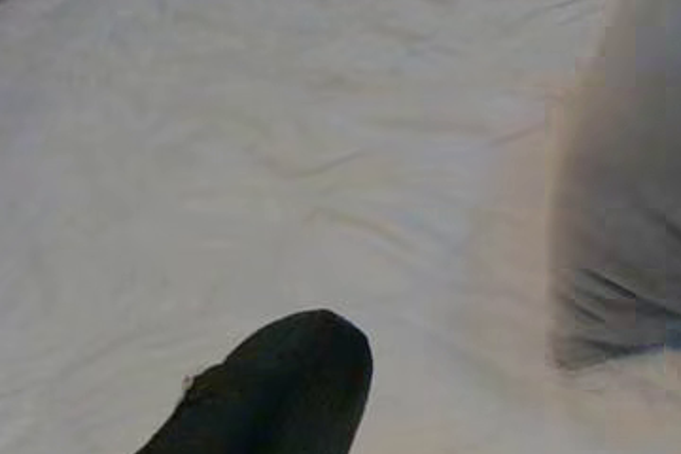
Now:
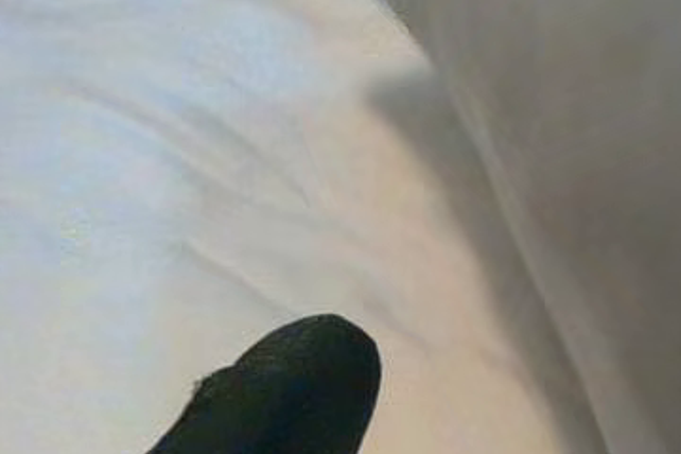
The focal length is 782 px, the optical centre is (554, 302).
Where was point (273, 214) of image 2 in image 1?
[452, 286]
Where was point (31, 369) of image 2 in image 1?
hidden
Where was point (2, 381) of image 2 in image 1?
hidden
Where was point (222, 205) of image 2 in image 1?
[416, 284]
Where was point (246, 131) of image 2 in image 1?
[437, 228]
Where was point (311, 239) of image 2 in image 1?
[478, 301]
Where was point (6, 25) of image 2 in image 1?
[286, 181]
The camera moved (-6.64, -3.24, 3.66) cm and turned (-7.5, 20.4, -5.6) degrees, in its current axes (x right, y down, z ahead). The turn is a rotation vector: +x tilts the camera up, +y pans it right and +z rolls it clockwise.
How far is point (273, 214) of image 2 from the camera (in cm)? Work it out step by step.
In image 1: (452, 286)
Lens distortion: small
With the camera's turn undone = (452, 286) rotated by (7.5, -20.4, 5.6) degrees = (146, 147)
Shift in x = 146 - 273 = -127 px
Pixels from centre = 146 - 554 = -408 px
Depth = (focal length * move right - pixels from centre * move ahead) / shift = (782 * (-6.64) - (-408) * 3.66) / (-127) = (-5192.48 - (-1493.28)) / (-127) = -3699.2 / (-127) = 29.1 cm
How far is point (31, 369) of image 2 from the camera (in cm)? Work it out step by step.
In image 1: hidden, so can't triangulate
Estimated depth ~ 24.3 cm
